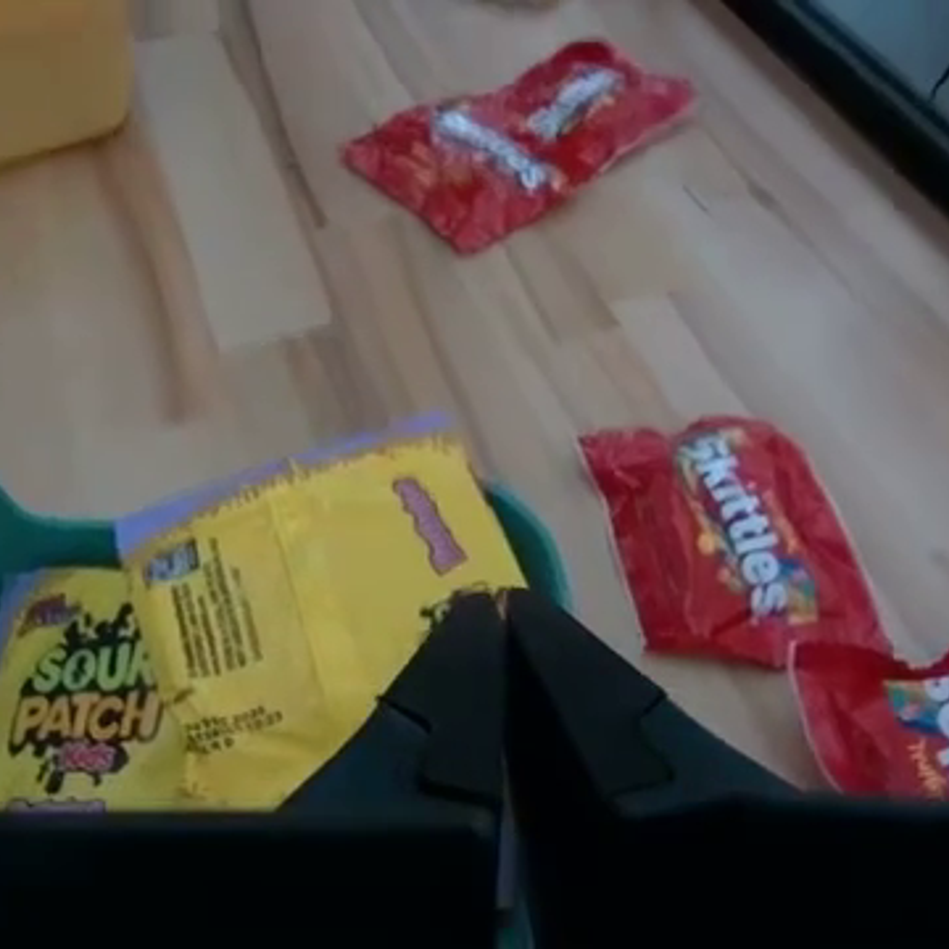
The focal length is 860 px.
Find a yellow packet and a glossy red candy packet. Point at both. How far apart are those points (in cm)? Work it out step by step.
Yellow packet: at (296, 568), depth ≈ 17.8 cm
Glossy red candy packet: at (478, 159), depth ≈ 33.8 cm
Offset in the image plane ≈ 15.4 cm
Depth offset = 33.8 - 17.8 = 16.0 cm
Straight-line distance = √(offset in the image plane² + depth offset²) = √(15.4² + 16.0²) = 22.2 cm
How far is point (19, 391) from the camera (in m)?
0.280
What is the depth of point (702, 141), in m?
0.366
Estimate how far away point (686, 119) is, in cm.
37.4
